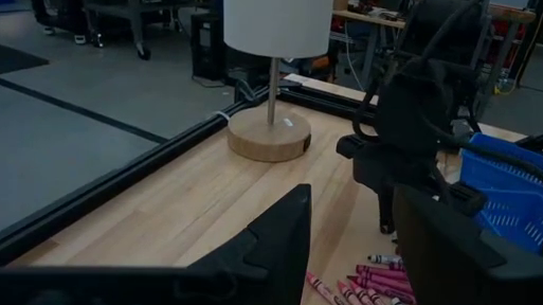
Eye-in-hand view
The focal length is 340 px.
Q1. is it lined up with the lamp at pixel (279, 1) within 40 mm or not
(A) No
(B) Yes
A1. A

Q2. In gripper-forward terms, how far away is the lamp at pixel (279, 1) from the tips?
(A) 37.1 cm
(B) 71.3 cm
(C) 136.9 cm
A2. A

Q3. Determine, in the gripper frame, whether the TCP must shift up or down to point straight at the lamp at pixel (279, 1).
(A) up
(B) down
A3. A

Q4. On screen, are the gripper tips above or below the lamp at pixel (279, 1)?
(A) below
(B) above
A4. A

